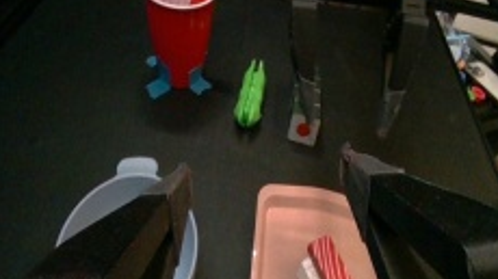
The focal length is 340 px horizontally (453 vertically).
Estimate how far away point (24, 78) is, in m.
0.459
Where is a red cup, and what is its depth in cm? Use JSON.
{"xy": [180, 31], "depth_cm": 44.2}
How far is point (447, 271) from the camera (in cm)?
8.1
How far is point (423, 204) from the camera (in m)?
0.094
